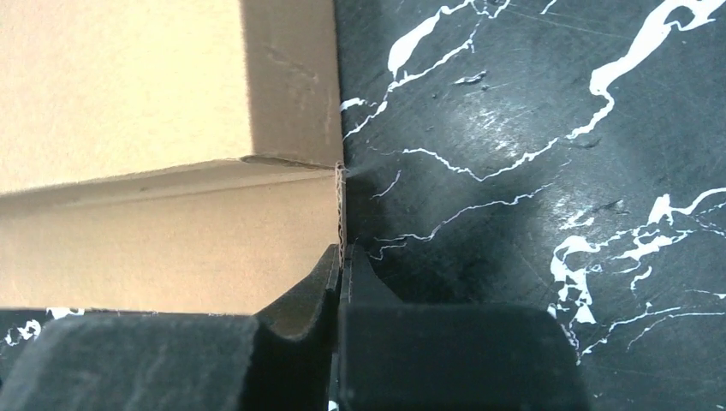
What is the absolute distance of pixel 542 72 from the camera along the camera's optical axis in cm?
13.1

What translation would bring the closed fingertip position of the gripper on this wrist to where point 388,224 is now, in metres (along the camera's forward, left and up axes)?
(0.004, -0.018, 0.011)

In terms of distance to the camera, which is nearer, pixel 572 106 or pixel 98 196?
pixel 572 106

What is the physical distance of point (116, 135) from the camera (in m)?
0.11

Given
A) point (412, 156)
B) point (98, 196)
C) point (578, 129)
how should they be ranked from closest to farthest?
point (578, 129) → point (412, 156) → point (98, 196)

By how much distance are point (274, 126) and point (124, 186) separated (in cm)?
10.2

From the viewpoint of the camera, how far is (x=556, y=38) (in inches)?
5.06

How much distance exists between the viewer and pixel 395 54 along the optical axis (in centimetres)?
14.9

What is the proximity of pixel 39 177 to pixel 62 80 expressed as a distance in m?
0.03

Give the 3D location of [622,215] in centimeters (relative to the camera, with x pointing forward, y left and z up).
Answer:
(12.5, -8.8, -0.2)

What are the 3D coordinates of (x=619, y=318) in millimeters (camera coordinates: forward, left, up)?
(127, -88, -38)

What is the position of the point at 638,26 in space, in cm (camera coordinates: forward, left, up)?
(12.0, -9.0, 6.0)

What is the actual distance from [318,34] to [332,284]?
93 millimetres

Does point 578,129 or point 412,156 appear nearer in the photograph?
point 578,129

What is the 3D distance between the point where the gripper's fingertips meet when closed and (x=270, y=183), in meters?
0.04

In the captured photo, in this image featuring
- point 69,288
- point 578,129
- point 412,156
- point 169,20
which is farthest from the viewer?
point 69,288

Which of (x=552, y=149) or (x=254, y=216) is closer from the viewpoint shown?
(x=552, y=149)

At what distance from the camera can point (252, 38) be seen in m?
0.10

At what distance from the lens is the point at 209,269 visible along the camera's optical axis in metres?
0.17

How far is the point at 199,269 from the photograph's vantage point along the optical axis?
0.17m

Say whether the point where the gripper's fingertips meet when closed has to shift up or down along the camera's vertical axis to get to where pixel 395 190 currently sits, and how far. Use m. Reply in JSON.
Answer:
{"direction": "up", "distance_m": 0.025}

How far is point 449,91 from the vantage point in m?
0.14

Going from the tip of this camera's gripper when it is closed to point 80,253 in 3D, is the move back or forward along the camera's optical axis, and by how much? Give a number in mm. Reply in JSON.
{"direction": "forward", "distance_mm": 47}

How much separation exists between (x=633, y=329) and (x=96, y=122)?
0.19 m

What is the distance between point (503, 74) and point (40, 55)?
0.529ft

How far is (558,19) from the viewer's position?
0.13m

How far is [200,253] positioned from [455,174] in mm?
120
